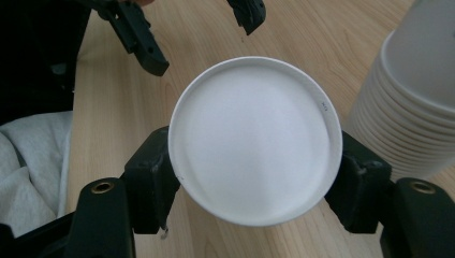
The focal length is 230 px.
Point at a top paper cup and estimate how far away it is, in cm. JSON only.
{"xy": [257, 142], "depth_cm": 7.9}
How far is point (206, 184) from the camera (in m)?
0.077
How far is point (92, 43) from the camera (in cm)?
35.8
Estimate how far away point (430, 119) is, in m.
0.112
